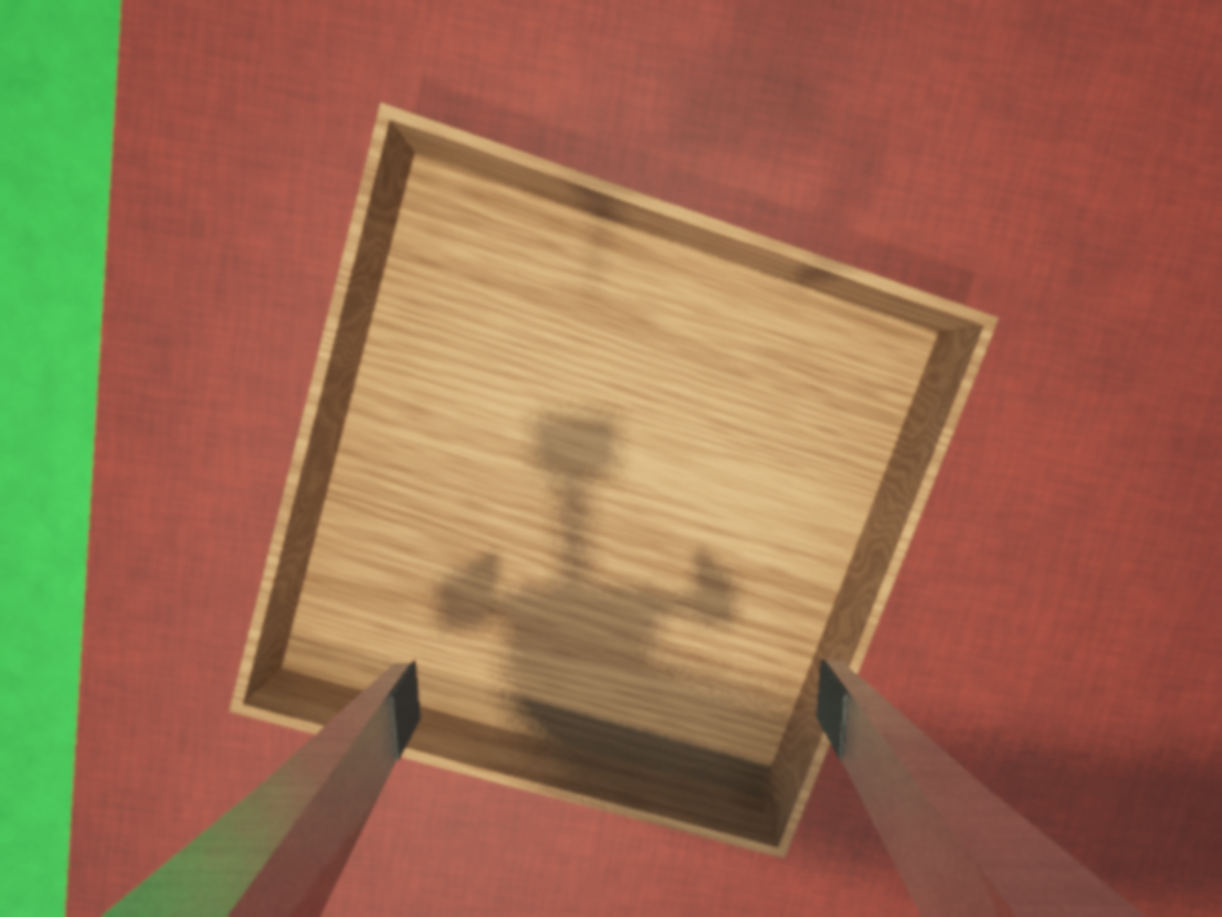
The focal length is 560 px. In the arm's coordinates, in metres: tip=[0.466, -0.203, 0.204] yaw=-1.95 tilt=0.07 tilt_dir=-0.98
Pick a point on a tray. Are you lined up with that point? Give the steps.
Tray: pixel (598, 486)
Spot straight below the gripper: (603, 511)
Gap right in the picture ≈ -0.003 m
Gap up in the picture ≈ 0.015 m
Picture right, in the arm's axes = (cos(yaw), sin(yaw)) = (cos(-1.95), sin(-1.95)) = (-0.370, -0.929)
Picture up, in the arm's axes = (-sin(yaw), cos(yaw)) = (0.929, -0.370)
Move = gap right × picture right + gap up × picture up = -0.003 × (-0.370, -0.929) + 0.015 × (0.929, -0.370) = (0.015, -0.003) m
Goal = tip + move = (0.466, -0.203) + (0.015, -0.003) = (0.481, -0.206) m
Distance to move = √(0.015² + (-0.003)²) = 0.015 m
Lined up (within 0.02 m)? 0.015 < 0.02, so yes
